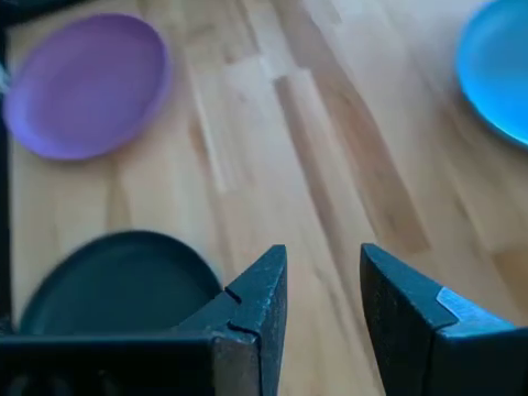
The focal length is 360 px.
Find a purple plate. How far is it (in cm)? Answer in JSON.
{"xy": [90, 84], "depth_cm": 43.1}
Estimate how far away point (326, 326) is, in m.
0.310
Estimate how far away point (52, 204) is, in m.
0.384
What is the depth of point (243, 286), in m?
0.075
